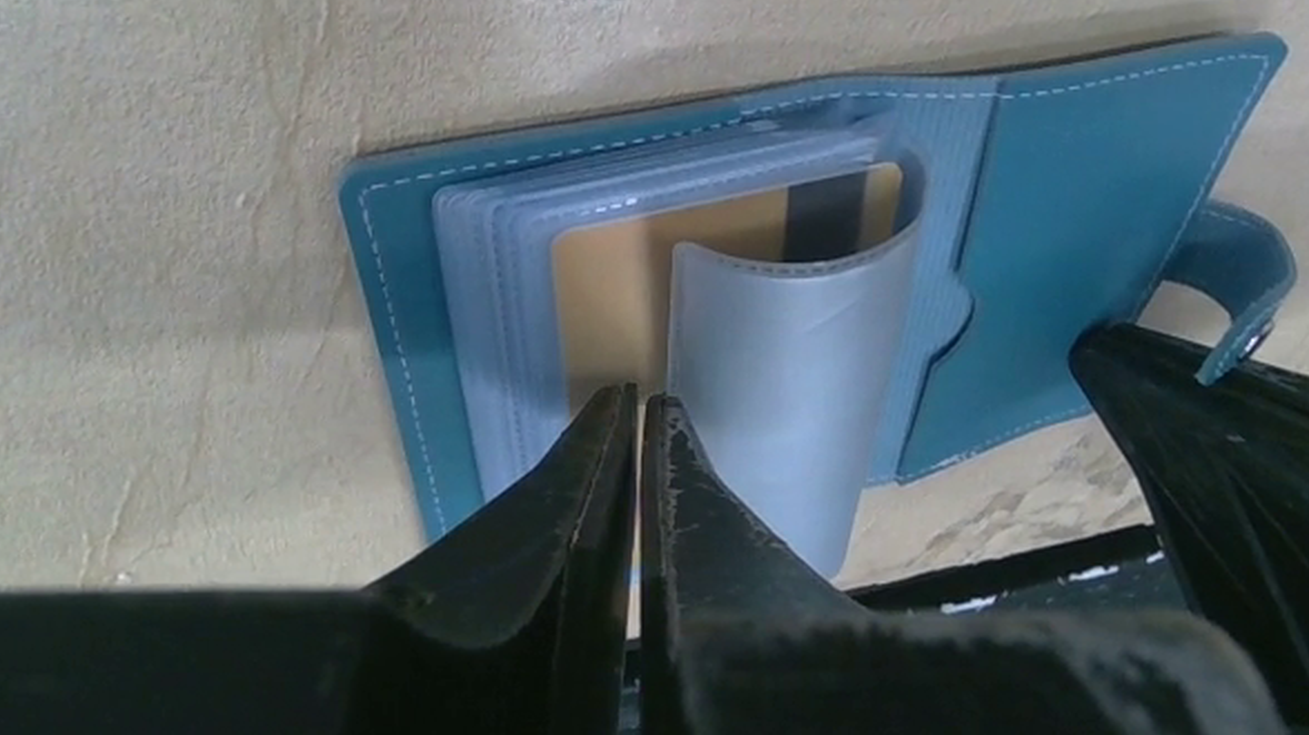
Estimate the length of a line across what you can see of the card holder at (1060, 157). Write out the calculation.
Actual size ≈ 16.9 cm
Edge pixels: (393, 397), (1286, 245)
Size in the image = √((1286 − 393)² + (397 − 245)²) = 906 px
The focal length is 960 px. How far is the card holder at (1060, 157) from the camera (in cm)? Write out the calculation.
Depth = focal length × actual size ÷ size in the image = 960 × 16.9 ÷ 906 = 17.9 cm
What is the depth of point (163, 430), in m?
0.150
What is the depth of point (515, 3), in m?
0.125
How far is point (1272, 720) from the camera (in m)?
0.031
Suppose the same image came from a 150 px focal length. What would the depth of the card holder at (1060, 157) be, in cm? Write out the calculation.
Depth = focal length × actual size ÷ size in the image = 150 × 16.9 ÷ 906 = 2.8 cm
